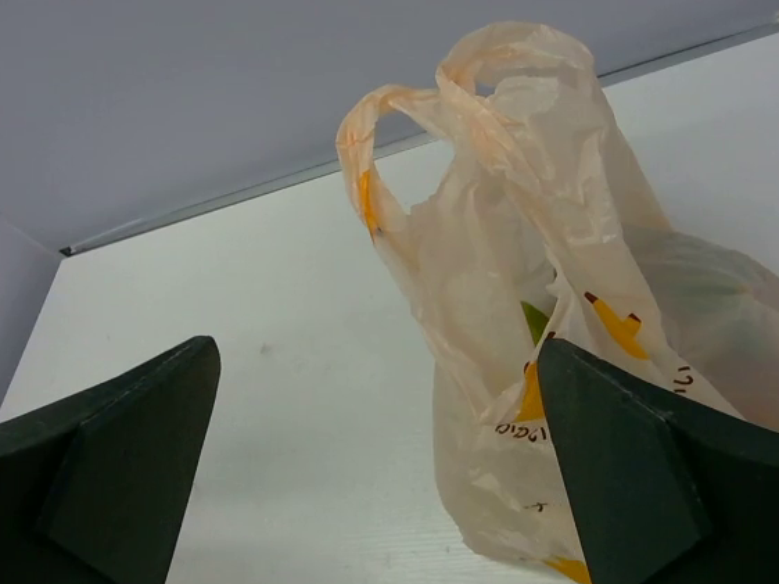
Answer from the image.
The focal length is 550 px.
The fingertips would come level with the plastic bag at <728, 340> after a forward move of 9.6 centimetres.
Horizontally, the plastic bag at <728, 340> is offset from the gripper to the right.
